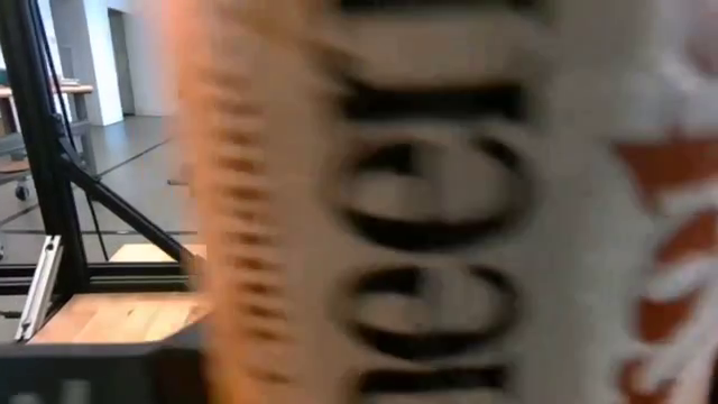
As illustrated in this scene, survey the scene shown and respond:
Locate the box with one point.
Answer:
(426, 226)

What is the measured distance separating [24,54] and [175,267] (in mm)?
385

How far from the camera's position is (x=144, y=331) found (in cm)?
53.6

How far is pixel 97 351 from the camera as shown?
0.112 feet

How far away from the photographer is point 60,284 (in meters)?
0.587

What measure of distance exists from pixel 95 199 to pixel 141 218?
0.231 ft

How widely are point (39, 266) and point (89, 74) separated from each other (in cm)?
415.1

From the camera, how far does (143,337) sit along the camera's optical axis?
0.523 metres

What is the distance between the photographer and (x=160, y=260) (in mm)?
706

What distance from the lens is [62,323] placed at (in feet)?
1.768

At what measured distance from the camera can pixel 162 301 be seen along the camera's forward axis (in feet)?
1.985

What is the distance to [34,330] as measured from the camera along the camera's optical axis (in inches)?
20.19

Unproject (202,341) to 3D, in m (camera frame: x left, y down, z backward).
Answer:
(0.023, 0.021, -0.055)

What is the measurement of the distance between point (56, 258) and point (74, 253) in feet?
0.085

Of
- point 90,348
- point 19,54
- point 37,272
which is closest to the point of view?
point 90,348

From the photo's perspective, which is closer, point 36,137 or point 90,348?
point 90,348

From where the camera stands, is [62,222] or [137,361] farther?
[62,222]

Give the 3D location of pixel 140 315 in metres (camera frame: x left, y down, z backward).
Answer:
(0.339, 0.175, -0.568)
